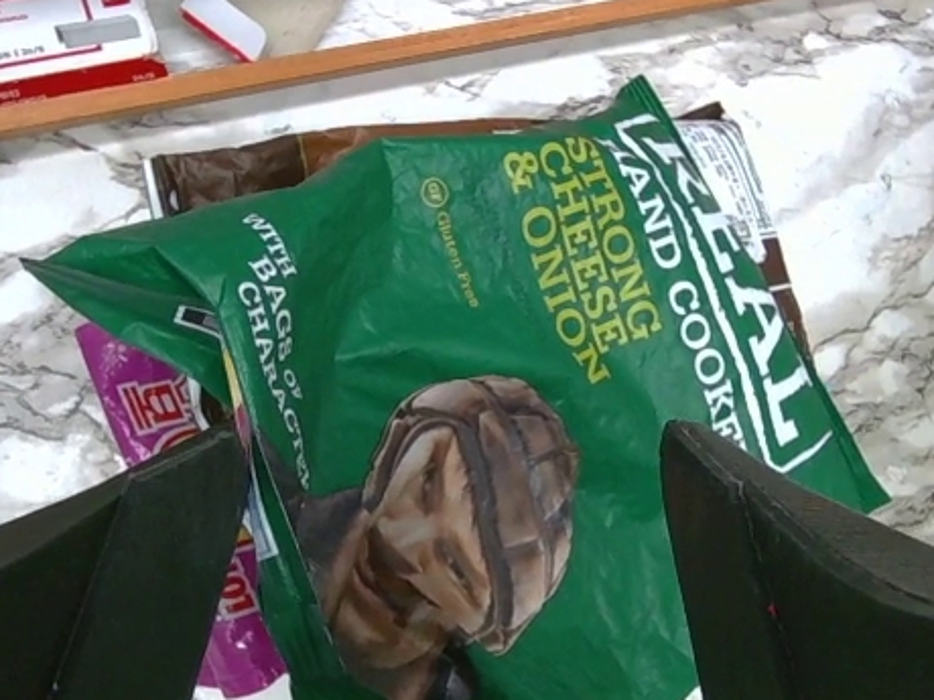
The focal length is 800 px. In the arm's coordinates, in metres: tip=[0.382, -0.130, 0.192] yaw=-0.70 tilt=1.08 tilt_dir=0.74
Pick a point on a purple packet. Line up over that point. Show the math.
Purple packet: at (157, 423)
Where the gripper would land: (410, 455)
Error right in the picture ~ -0.071 m
Error up in the picture ~ 0.013 m
Picture right, in the arm's axes = (cos(yaw), sin(yaw)) = (cos(-0.70), sin(-0.70)) = (0.765, -0.644)
Picture up, in the arm's axes = (-sin(yaw), cos(yaw)) = (0.644, 0.765)
Move = error right * picture right + error up * picture up = -0.071 * (0.765, -0.644) + 0.013 * (0.644, 0.765) = (-0.046, 0.056) m
Target = tip + move = (0.382, -0.130) + (-0.046, 0.056) = (0.336, -0.074) m
Distance to move = sqrt((-0.046)**2 + 0.056**2) = 0.072 m
Lined up before moving (within 0.02 m)? 0.072 >= 0.02, so no
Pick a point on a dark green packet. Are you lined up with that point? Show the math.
Dark green packet: at (524, 410)
Where the gripper would land: (410, 455)
Error right in the picture ~ 0.035 m
Error up in the picture ~ 0.014 m
Picture right, in the arm's axes = (cos(yaw), sin(yaw)) = (cos(-0.70), sin(-0.70)) = (0.765, -0.644)
Picture up, in the arm's axes = (-sin(yaw), cos(yaw)) = (0.644, 0.765)
Move = error right * picture right + error up * picture up = 0.035 * (0.765, -0.644) + 0.014 * (0.644, 0.765) = (0.036, -0.012) m
Target = tip + move = (0.382, -0.130) + (0.036, -0.012) = (0.418, -0.142) m
Distance to move = sqrt(0.036**2 + (-0.012)**2) = 0.038 m
Lined up (within 0.02 m)? 0.038 >= 0.02, so no
